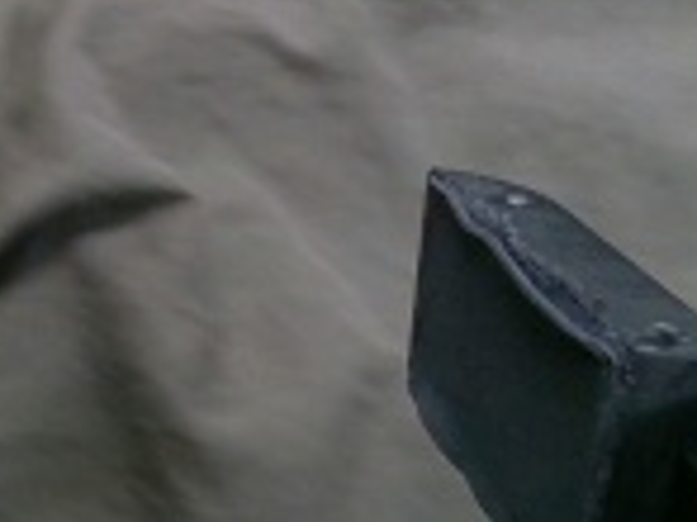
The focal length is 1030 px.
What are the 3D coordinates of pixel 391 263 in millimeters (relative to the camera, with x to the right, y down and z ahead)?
(6, 0, 167)

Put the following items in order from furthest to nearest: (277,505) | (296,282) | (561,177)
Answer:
(561,177), (296,282), (277,505)

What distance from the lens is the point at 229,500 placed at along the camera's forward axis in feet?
0.425

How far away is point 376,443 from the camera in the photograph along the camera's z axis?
14.3 cm

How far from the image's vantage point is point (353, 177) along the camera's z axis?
0.565ft

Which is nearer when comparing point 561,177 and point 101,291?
point 101,291

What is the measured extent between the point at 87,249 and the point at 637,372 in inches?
3.65

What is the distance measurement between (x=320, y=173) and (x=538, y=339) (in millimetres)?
89

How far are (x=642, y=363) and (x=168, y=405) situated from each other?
7.3 cm

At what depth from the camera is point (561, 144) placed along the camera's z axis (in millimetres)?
188

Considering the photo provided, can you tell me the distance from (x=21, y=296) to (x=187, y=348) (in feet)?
0.082

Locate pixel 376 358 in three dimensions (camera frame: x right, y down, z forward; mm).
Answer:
(3, 13, 150)

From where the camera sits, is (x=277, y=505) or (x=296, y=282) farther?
(x=296, y=282)

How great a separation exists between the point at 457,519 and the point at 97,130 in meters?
0.077

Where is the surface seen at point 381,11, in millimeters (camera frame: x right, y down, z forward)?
(5, -44, 187)

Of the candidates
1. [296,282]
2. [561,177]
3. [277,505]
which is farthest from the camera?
[561,177]

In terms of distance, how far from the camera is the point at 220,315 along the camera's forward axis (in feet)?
0.486

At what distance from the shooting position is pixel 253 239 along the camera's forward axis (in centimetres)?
15.9

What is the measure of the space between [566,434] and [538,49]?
125 mm

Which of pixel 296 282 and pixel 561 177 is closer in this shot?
pixel 296 282

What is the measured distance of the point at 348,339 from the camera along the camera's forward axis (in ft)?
0.494

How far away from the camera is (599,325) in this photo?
0.080 m

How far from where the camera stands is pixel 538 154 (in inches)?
7.34
